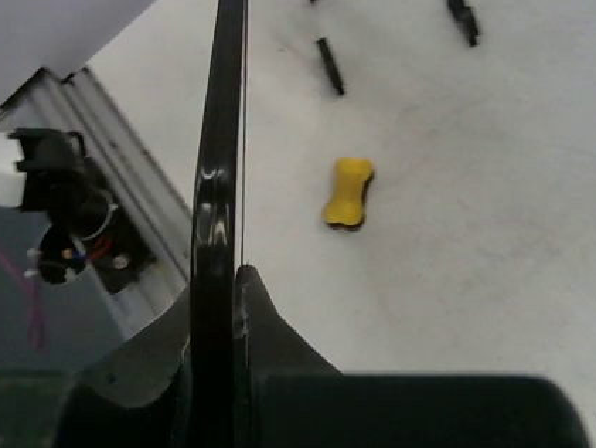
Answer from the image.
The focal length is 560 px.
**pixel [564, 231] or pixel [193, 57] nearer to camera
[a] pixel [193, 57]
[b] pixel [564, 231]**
[b] pixel [564, 231]

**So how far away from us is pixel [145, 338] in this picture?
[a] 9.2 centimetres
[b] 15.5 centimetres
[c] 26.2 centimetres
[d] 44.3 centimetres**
[a] 9.2 centimetres

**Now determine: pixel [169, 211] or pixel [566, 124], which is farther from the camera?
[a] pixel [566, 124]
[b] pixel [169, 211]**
[b] pixel [169, 211]

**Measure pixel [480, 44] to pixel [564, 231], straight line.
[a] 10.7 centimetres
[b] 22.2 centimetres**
[b] 22.2 centimetres

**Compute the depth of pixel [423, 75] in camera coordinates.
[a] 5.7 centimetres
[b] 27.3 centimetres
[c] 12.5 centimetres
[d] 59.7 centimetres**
[d] 59.7 centimetres

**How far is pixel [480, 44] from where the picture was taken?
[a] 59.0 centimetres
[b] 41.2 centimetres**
[a] 59.0 centimetres

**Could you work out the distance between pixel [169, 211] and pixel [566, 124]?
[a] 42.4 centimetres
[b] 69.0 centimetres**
[a] 42.4 centimetres

